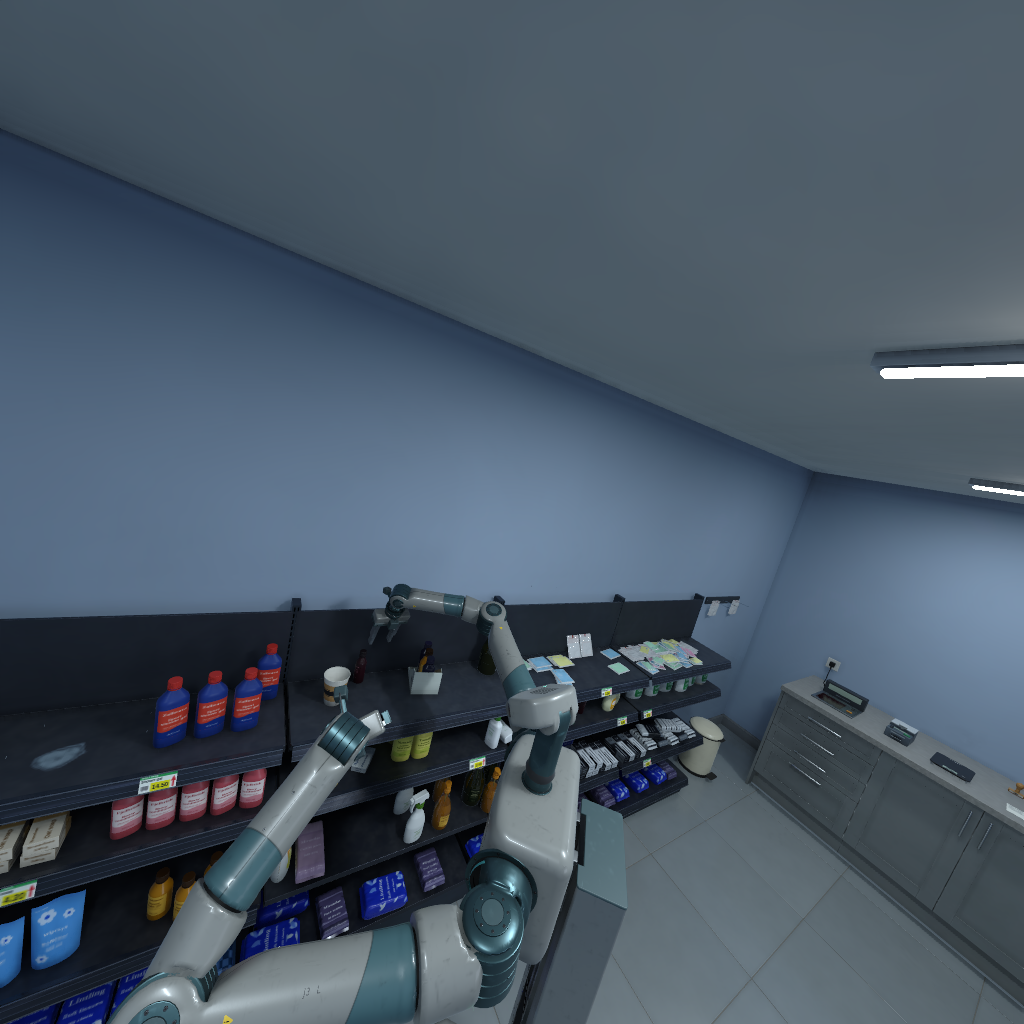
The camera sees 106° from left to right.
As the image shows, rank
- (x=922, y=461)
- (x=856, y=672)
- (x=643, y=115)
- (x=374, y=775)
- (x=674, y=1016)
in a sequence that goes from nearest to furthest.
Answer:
(x=643, y=115), (x=374, y=775), (x=674, y=1016), (x=922, y=461), (x=856, y=672)

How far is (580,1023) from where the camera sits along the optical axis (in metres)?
0.77

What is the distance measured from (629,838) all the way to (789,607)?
7.887 ft

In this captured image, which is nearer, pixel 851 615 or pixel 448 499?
pixel 448 499

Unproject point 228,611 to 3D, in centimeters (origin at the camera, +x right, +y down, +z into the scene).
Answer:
(-101.6, 35.6, 137.7)

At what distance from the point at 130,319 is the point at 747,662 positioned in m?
4.72

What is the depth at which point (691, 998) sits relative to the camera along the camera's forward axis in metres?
1.72

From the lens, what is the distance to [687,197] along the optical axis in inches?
22.78

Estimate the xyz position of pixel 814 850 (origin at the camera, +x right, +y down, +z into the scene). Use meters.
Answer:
(2.085, 2.333, 2.650)

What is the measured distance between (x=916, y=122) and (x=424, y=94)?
0.57 m

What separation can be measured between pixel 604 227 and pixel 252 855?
3.806 feet

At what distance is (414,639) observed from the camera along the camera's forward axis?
5.589 feet

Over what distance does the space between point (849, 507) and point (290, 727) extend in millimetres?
4130

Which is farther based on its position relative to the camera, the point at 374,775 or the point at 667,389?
the point at 667,389

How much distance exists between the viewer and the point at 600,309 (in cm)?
106.7

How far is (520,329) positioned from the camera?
56.08 inches

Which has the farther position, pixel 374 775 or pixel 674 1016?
pixel 674 1016

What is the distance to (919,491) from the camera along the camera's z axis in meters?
2.89

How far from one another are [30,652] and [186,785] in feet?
1.87

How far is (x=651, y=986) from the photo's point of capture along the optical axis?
172.9cm

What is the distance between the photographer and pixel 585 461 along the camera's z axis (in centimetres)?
204.7

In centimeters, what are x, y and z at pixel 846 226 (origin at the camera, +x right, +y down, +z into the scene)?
(48.6, -41.5, 55.9)

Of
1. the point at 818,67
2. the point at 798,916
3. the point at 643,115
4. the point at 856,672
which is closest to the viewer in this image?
the point at 818,67
